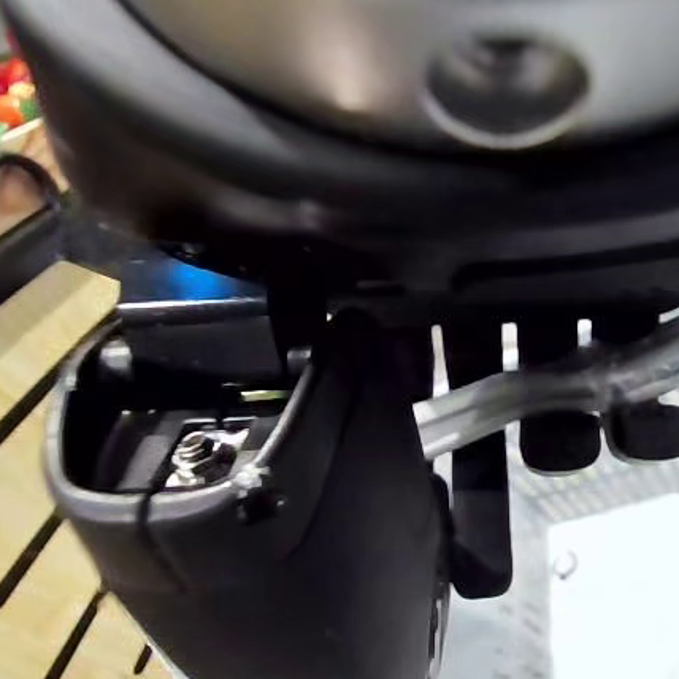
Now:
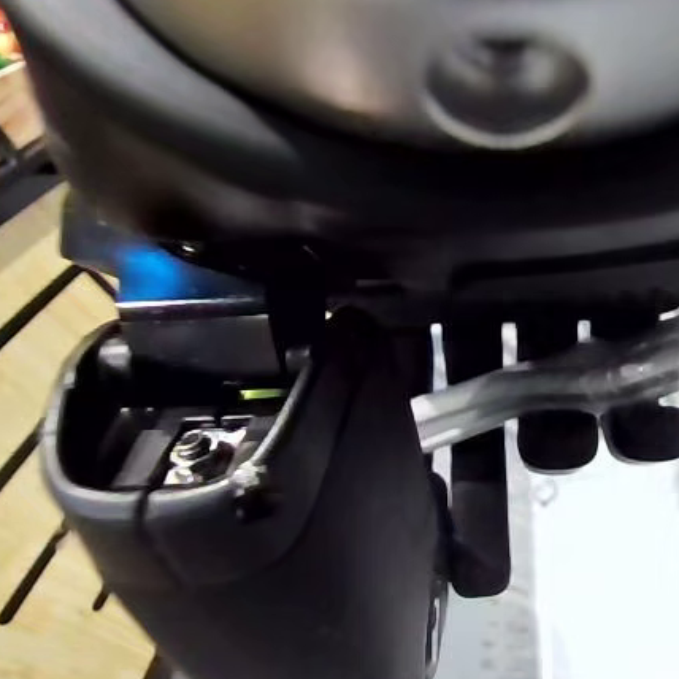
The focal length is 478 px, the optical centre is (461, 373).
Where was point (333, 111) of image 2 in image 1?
on the gripper
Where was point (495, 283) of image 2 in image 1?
on the gripper
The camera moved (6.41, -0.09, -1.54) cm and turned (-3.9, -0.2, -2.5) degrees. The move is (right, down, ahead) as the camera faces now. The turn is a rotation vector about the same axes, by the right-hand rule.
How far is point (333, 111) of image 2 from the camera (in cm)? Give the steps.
Same point in image 1: it moves with the camera, so can't triangulate
Depth by eye: about 4.5 cm
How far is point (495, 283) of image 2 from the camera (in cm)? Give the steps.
Same point in image 1: it moves with the camera, so can't triangulate
Depth by eye: about 6.0 cm
